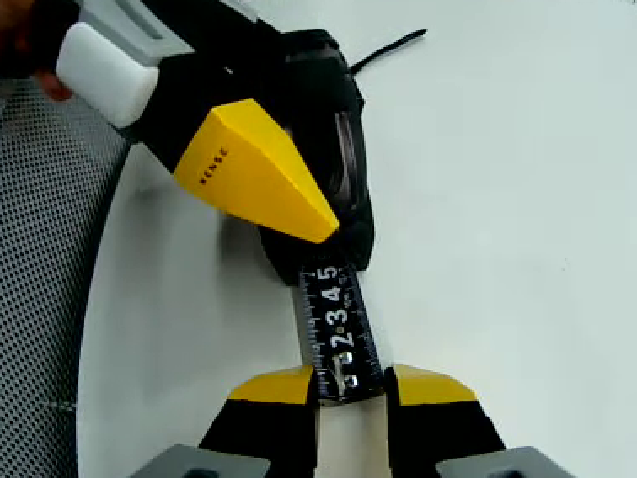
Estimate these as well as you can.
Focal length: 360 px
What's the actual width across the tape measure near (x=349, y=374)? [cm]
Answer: 2.2 cm
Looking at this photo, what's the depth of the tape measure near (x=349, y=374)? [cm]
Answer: 11.1 cm
